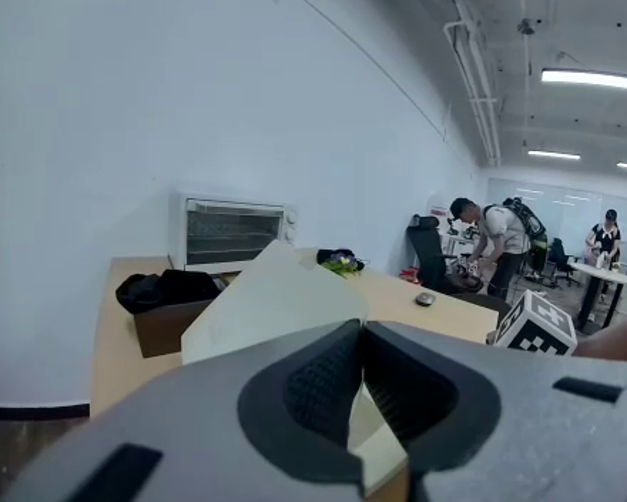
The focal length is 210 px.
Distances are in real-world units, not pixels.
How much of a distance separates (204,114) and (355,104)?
0.95 m

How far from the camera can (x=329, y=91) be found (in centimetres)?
104.4

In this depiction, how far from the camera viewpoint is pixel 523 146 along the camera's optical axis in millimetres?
3106

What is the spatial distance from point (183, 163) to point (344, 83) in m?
1.03

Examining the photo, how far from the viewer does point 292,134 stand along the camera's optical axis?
3.306 ft

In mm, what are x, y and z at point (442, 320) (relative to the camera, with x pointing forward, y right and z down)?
(576, 380, 224)

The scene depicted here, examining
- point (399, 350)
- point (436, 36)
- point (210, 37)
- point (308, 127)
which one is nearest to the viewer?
point (399, 350)

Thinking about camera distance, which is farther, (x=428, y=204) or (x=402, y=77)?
(x=428, y=204)

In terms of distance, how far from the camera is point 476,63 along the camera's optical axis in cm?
133.7

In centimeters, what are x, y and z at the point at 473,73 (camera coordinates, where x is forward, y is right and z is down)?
(157.7, 185.4, -211.1)

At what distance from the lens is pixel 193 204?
1.927 ft

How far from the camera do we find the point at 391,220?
188.9 centimetres

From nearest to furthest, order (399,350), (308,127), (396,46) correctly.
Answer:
1. (399,350)
2. (308,127)
3. (396,46)

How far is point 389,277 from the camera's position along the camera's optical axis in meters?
0.94

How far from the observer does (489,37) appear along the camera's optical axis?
135.0 centimetres

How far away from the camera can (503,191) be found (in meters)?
3.64

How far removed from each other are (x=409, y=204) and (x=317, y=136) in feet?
4.61

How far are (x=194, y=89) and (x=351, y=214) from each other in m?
1.17

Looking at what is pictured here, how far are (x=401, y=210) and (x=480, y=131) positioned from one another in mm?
2899

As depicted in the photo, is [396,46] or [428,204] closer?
[396,46]

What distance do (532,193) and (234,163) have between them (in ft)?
18.76

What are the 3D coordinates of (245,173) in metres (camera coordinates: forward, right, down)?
(0.932, -0.314, -0.341)

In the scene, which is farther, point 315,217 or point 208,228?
point 315,217
